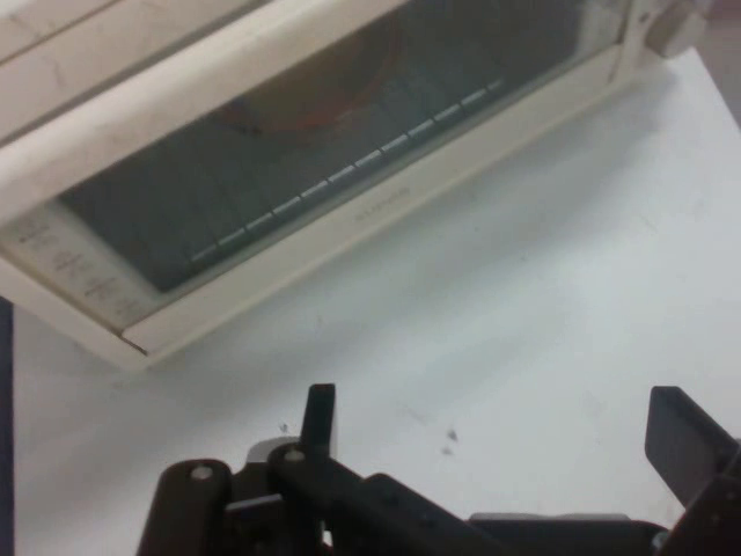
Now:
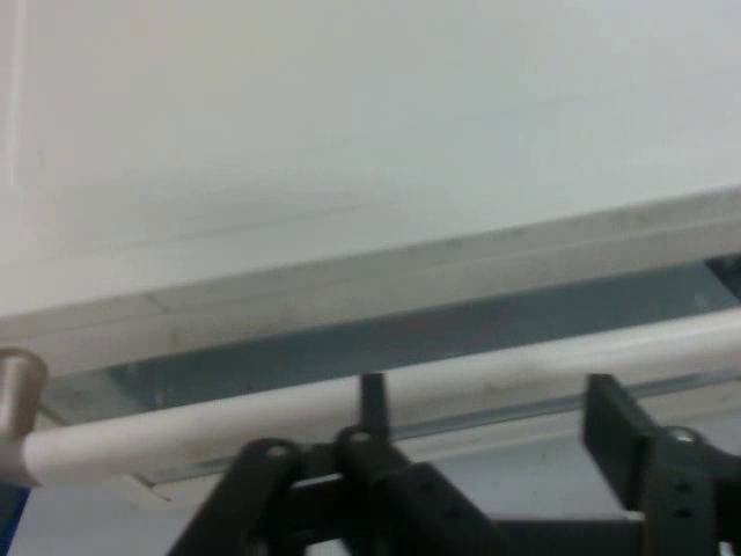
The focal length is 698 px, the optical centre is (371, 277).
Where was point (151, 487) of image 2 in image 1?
[120, 334]
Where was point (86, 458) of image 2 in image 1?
[8, 173]
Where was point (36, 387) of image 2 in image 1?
out of view
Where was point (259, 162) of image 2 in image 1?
out of view
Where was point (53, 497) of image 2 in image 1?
[39, 406]
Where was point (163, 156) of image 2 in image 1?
out of view
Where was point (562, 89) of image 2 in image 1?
out of view
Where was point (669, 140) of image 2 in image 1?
out of view
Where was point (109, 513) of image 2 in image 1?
[98, 397]
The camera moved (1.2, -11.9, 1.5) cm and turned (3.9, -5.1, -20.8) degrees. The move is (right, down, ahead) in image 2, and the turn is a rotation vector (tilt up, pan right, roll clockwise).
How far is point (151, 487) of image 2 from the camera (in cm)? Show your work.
Match in image 1: (120, 334)
Lens distortion: small
With the camera's turn undone = (120, 334) rotated by (-3.9, 5.1, 20.8) degrees = (174, 299)
Disparity in y = 299 − 487 = -188 px
Pixels from centre = 299 − 277 = 22 px
Depth = (focal length × move down − pixels from centre × move ahead) ÷ disparity = (698 × (-11.9) − 22 × 1.5) ÷ (-188) = (-8306.2 − 33) ÷ (-188) = -8339.2 ÷ (-188) = 44.4 cm
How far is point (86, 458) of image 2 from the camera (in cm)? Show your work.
Match in image 1: (8, 173)
Lens distortion: small
With the camera's turn undone = (8, 173) rotated by (-3.9, 5.1, 20.8) degrees = (135, 118)
Disparity in y = 118 − 458 = -340 px
Pixels from centre = 118 − 277 = -159 px
Depth = (focal length × move down − pixels from centre × move ahead) ÷ disparity = (698 × (-11.9) − (-159) × 1.5) ÷ (-340) = (-8306.2 − (-238.5)) ÷ (-340) = -8067.7 ÷ (-340) = 23.7 cm
